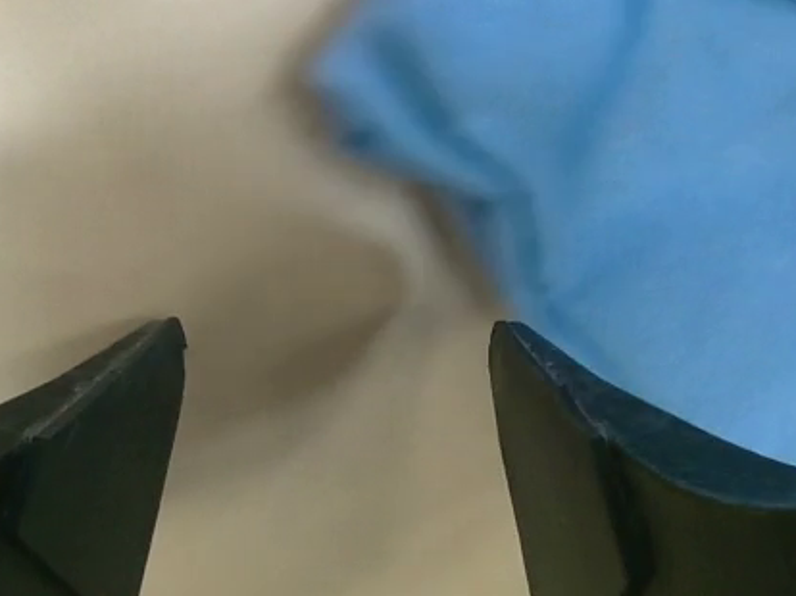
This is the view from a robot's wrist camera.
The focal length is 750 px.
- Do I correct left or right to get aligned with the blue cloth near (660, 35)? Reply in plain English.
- right
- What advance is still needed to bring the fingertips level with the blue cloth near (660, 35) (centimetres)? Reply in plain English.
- I'd say 5 cm.
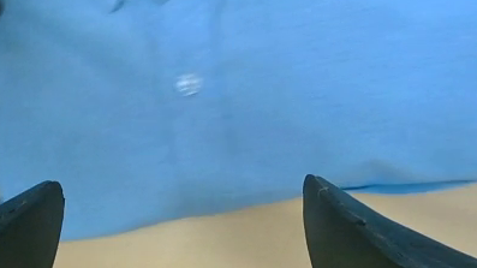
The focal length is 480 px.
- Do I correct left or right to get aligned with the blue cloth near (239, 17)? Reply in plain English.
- right
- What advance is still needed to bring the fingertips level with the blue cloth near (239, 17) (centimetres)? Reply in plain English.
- I'd say 13 cm.
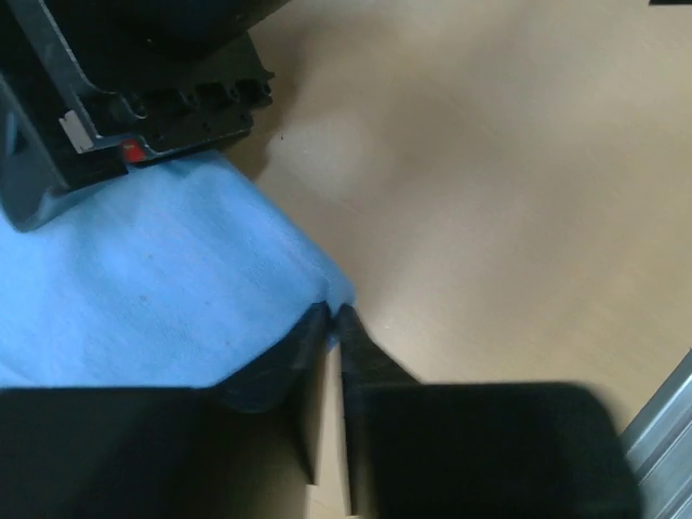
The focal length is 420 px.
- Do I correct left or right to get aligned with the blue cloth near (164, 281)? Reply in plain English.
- left
